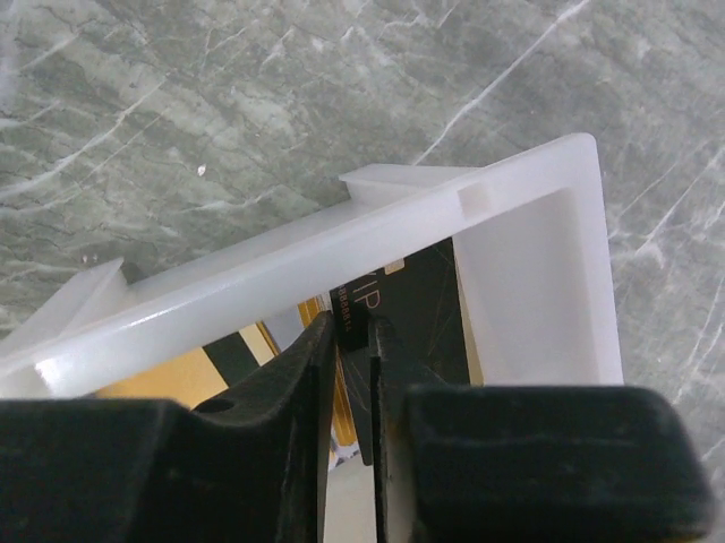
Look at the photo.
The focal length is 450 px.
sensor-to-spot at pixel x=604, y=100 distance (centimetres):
19.7
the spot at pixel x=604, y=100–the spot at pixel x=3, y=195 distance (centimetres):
22.9
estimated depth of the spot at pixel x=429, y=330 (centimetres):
16.6
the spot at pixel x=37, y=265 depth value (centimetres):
13.6
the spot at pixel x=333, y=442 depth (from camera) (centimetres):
17.3
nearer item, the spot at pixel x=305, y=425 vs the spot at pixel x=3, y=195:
spot at pixel x=305, y=425
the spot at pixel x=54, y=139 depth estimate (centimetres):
13.1
